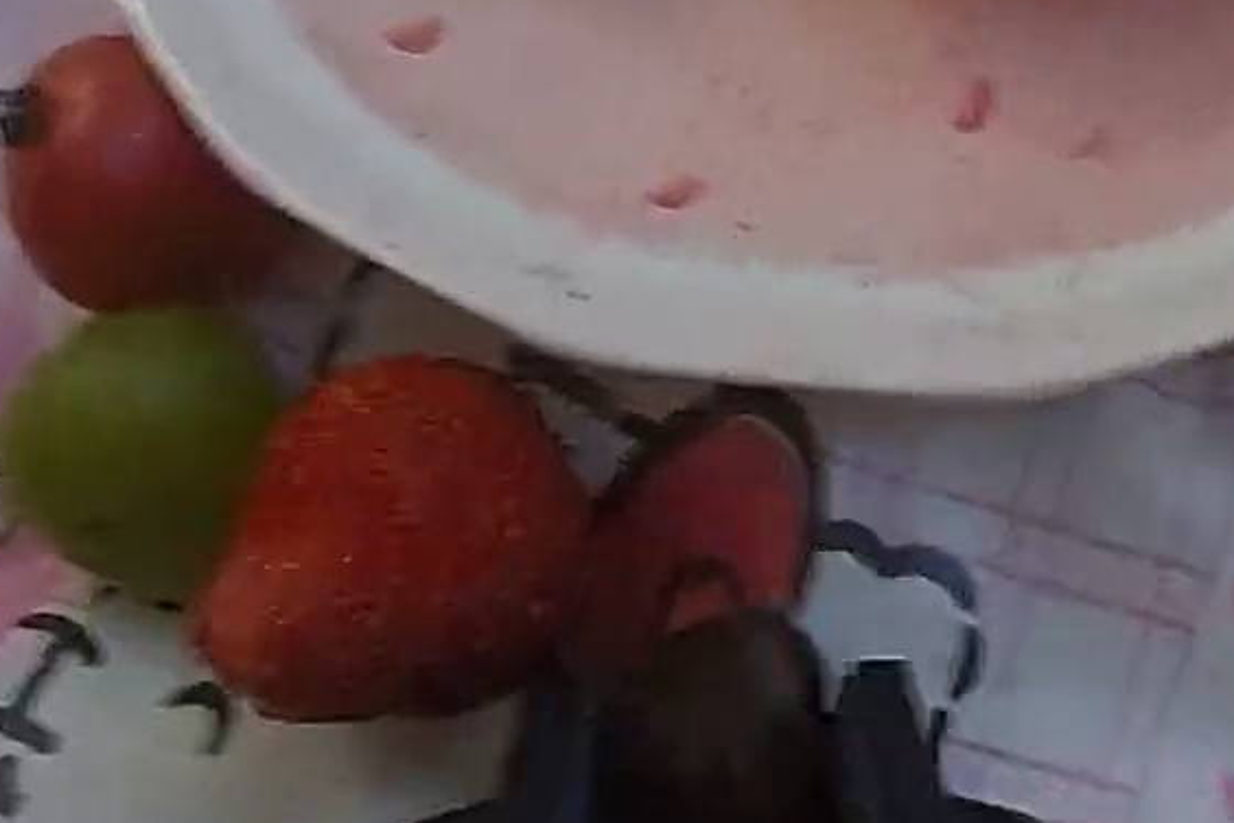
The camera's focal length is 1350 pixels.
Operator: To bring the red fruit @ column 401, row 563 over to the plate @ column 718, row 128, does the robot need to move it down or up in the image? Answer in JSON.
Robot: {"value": "up"}
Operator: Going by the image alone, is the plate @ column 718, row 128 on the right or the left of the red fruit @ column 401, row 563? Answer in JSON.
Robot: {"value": "right"}
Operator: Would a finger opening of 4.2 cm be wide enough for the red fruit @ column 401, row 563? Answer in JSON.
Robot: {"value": true}
